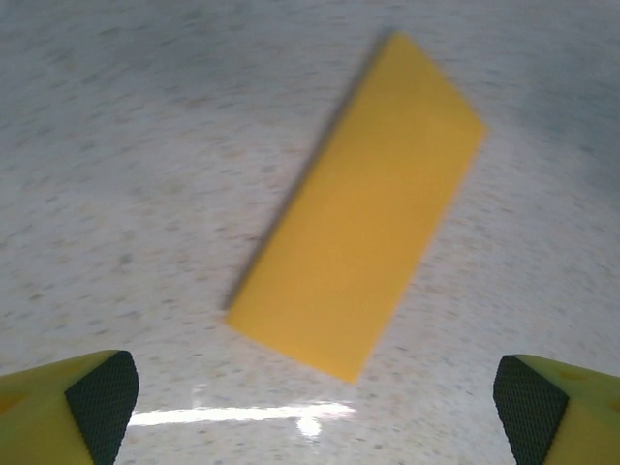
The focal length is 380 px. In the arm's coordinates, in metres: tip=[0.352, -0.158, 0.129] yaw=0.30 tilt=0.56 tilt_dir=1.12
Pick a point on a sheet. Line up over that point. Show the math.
Sheet: pixel (358, 208)
Where the gripper would land: (229, 280)
Offset right in the picture ~ 0.077 m
Offset up in the picture ~ 0.039 m
Picture right, in the arm's axes = (cos(yaw), sin(yaw)) = (cos(0.30), sin(0.30)) = (0.955, 0.296)
Picture up, in the arm's axes = (-sin(yaw), cos(yaw)) = (-0.296, 0.955)
Move = offset right * picture right + offset up * picture up = 0.077 * (0.955, 0.296) + 0.039 * (-0.296, 0.955) = (0.062, 0.060) m
Target = tip + move = (0.352, -0.158) + (0.062, 0.060) = (0.414, -0.098) m
Length of the move = sqrt(0.062**2 + 0.060**2) = 0.086 m
Lined up before the move (within 0.02 m)? 0.086 >= 0.02, so no
